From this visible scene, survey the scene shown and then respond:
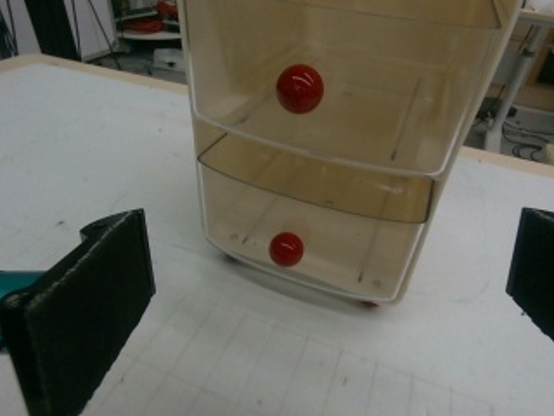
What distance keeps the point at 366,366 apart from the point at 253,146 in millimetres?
128

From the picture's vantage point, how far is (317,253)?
19.6 centimetres

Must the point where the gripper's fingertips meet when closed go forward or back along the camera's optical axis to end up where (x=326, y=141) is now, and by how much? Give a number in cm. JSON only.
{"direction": "forward", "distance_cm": 4.7}

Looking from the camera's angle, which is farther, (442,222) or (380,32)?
(442,222)

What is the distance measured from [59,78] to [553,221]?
56.9 cm

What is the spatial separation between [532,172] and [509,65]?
155.0cm

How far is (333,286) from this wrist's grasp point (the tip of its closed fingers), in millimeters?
104

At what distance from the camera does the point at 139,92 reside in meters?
0.47

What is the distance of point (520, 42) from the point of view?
1465 mm

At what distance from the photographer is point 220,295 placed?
9.01 inches

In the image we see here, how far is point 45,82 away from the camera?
1.588ft

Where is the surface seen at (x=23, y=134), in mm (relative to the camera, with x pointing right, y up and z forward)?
(-248, 72, 372)

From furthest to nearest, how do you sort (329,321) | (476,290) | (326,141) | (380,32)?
(476,290) > (329,321) > (326,141) > (380,32)

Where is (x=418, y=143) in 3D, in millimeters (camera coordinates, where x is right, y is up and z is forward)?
(56, 26, 147)

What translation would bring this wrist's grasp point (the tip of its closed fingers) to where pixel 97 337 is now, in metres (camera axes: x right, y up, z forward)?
(-0.045, -0.015, -0.043)

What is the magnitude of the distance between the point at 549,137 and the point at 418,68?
2.09 m

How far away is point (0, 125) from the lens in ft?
1.26

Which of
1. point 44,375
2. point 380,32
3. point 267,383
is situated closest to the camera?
point 44,375

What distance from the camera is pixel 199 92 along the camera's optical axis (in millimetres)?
178

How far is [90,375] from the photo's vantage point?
6.6 cm

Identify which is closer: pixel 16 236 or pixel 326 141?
pixel 326 141

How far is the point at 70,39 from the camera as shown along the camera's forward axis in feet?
4.27

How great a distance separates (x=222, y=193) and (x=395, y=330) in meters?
0.13

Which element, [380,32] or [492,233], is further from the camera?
[492,233]

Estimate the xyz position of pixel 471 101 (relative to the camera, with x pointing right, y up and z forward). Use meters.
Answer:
(0.071, 0.039, 0.134)

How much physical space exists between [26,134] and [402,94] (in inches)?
14.74

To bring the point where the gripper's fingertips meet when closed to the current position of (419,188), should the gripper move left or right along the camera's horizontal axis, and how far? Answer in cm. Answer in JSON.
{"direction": "right", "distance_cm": 4.9}
